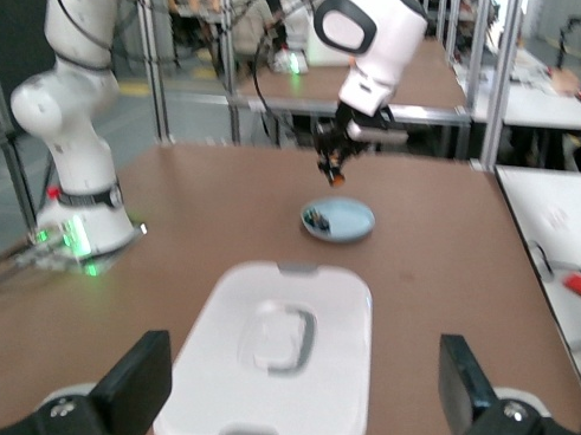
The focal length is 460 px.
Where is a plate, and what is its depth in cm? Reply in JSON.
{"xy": [349, 216], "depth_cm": 120.2}
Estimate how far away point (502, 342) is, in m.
0.824
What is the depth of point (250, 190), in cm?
136.1
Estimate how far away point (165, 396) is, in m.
0.144
